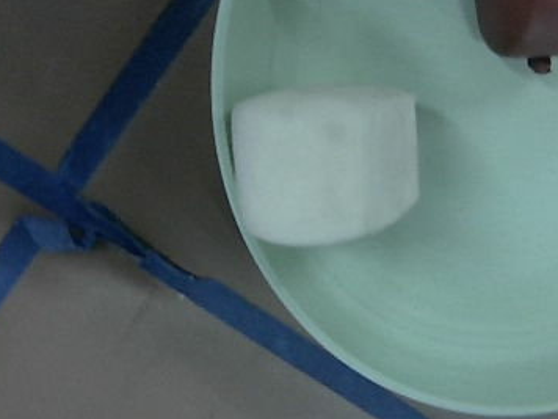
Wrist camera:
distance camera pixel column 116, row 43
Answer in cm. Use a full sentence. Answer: From the lens, pixel column 116, row 43 is about 21.0 cm away.
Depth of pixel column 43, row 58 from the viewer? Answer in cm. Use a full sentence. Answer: The distance from the camera to pixel column 43, row 58 is 20.8 cm.
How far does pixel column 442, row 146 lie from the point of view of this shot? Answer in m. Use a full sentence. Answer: Pixel column 442, row 146 has a depth from the camera of 0.226 m.
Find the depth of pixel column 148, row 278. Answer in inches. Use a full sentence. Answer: Pixel column 148, row 278 lies at roughly 8.8 in from the camera.
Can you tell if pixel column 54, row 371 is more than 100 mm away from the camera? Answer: yes
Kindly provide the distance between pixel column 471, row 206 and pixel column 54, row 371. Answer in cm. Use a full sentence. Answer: Measured in 3D, the distance from pixel column 471, row 206 to pixel column 54, row 371 is 13.8 cm.
